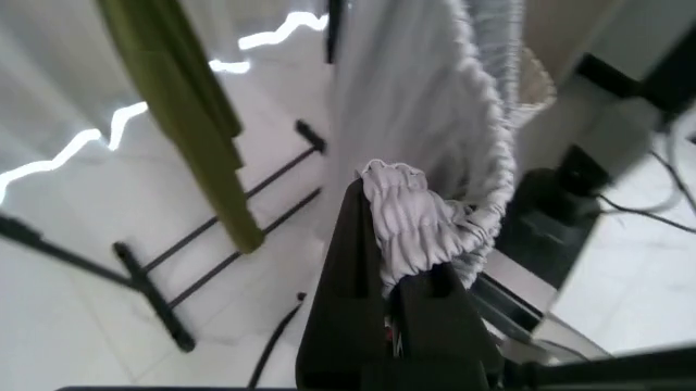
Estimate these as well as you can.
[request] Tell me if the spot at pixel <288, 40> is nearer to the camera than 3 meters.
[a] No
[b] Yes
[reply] b
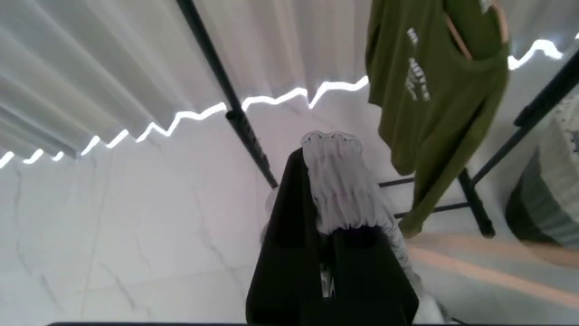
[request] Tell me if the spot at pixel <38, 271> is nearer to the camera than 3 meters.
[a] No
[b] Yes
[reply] b
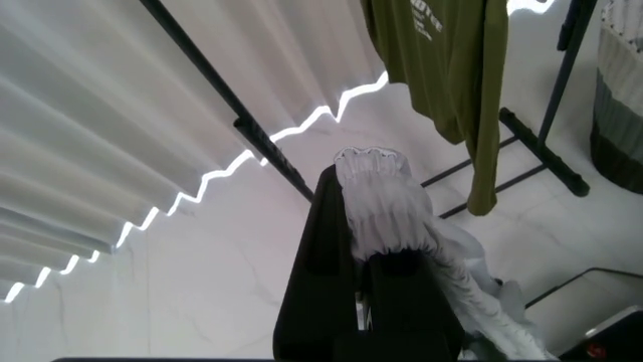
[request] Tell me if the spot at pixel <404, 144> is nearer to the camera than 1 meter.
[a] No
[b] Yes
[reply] a
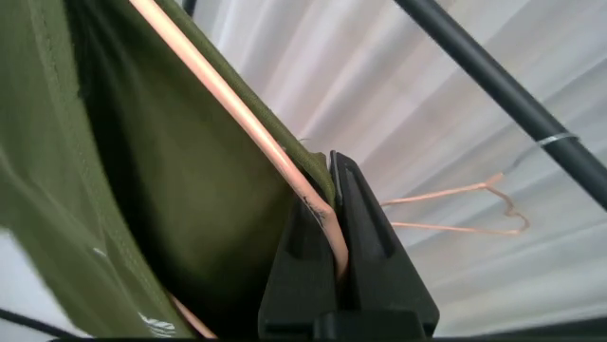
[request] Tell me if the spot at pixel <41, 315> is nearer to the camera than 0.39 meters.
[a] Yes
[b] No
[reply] b
